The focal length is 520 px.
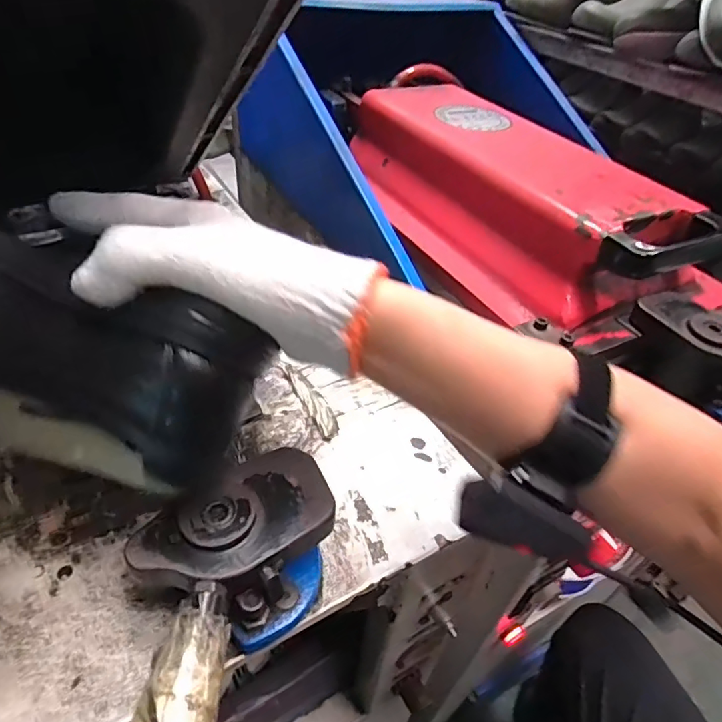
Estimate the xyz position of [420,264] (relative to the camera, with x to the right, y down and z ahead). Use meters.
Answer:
(0.066, -0.107, 0.576)

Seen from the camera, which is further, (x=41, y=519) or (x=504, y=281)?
(x=504, y=281)

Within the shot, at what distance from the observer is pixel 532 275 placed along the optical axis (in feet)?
1.673

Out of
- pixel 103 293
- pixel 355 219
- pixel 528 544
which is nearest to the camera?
pixel 103 293

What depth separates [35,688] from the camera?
0.279m

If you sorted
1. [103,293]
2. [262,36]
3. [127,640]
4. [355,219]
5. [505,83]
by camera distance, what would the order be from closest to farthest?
[103,293] < [127,640] < [262,36] < [355,219] < [505,83]

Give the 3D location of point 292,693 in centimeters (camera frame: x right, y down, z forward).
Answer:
(-7.5, 36.8, 56.1)

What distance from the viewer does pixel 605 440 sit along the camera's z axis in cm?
25.1

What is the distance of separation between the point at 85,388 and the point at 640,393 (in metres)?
0.275

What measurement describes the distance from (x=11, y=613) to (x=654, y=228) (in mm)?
609

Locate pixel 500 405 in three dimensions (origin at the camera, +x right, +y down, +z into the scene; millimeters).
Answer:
(70, 22, 257)

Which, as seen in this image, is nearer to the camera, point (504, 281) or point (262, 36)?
point (262, 36)

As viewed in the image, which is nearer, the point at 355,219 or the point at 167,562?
the point at 167,562

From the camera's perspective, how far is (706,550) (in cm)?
25.3

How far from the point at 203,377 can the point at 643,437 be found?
0.220m

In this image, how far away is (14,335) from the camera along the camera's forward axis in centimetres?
25.2

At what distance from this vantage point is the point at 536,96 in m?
0.810

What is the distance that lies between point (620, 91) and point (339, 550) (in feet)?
3.708

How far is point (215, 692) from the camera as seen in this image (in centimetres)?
22.9

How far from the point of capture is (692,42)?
62.6 centimetres

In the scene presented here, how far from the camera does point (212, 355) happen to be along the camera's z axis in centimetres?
24.6

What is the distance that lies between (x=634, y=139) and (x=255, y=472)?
1063 millimetres

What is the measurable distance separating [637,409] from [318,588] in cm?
21.4
